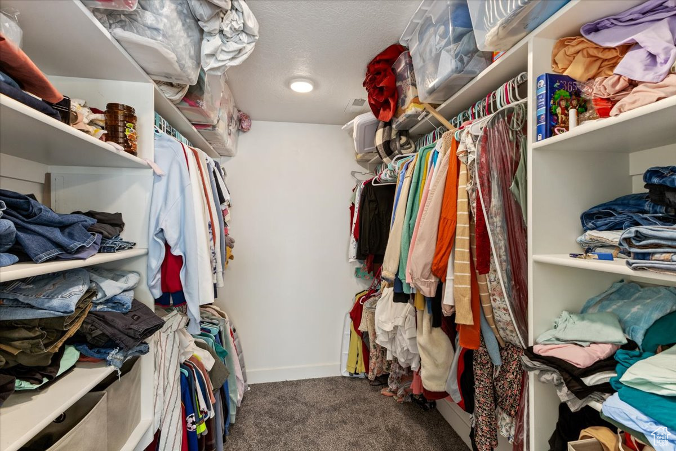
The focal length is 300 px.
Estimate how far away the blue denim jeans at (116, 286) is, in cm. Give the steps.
Edge pixels: (90, 279), (140, 279)
Actual span ≈ 16.8 cm
Apparent span = 140 − 90 = 50 px
Depth = focal length × actual span / apparent span = 300 × 16.8 / 50 = 100.8 cm
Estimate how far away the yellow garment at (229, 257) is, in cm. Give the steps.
Edge pixels: (226, 246), (225, 269)
Actual span ≈ 16.0 cm
Apparent span = √((226 − 225)² + (269 − 246)²) = 23 px
Depth = focal length × actual span / apparent span = 300 × 16.0 / 23 = 208.7 cm
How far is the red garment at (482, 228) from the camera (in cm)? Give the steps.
Edge pixels: (478, 192), (480, 274)
Actual span ≈ 30.1 cm
Apparent span = √((480 − 478)² + (274 − 192)²) = 82 px
Depth = focal length × actual span / apparent span = 300 × 30.1 / 82 = 110.1 cm
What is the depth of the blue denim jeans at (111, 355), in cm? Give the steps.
Edge pixels: (75, 348), (149, 346)
Actual span ≈ 21.8 cm
Apparent span = √((149 − 75)² + (348 − 346)²) = 74 px
Depth = focal length × actual span / apparent span = 300 × 21.8 / 74 = 88.4 cm
